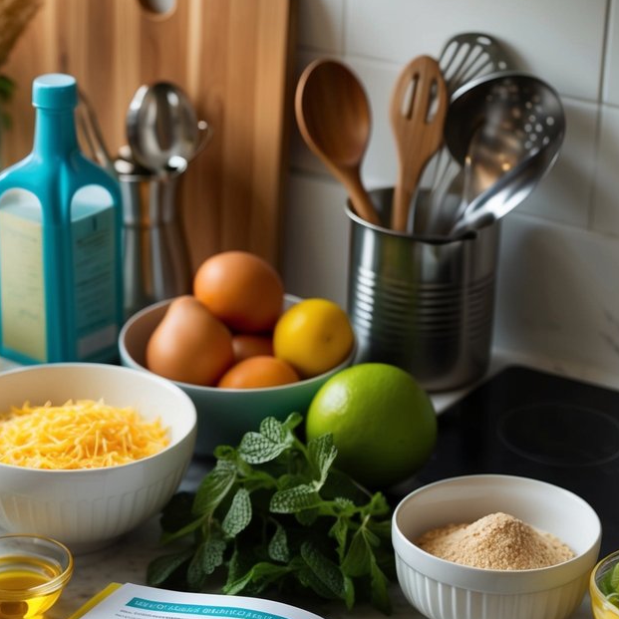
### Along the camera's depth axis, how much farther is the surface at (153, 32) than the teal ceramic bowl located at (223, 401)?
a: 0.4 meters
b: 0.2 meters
b

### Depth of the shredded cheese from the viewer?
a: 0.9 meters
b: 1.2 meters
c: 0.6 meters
b

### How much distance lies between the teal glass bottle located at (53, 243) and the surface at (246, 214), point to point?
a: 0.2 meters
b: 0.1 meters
a

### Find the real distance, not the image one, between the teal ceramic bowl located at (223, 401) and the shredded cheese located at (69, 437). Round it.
0.1 meters

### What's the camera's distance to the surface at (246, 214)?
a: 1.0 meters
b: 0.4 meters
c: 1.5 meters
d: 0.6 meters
c

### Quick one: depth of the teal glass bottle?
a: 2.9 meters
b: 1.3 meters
b

